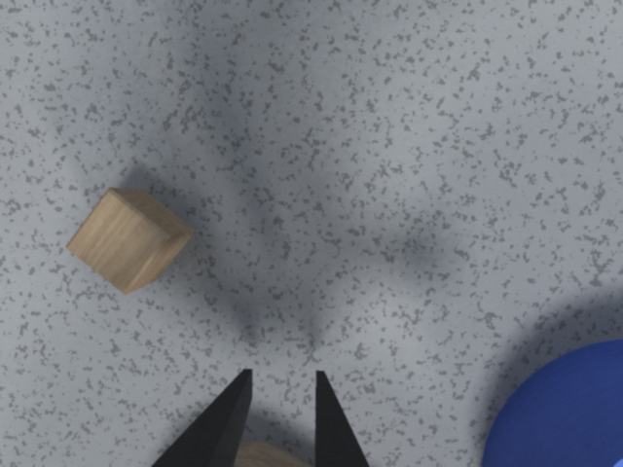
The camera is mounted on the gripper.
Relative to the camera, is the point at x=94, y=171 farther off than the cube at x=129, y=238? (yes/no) yes
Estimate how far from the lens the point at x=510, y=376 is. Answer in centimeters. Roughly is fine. 15
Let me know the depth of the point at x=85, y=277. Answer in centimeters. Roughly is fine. 15
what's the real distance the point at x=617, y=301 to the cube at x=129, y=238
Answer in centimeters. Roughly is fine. 18
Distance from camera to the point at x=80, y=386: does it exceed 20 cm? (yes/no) no
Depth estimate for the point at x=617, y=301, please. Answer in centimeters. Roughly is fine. 15
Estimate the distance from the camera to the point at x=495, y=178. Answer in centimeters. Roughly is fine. 14
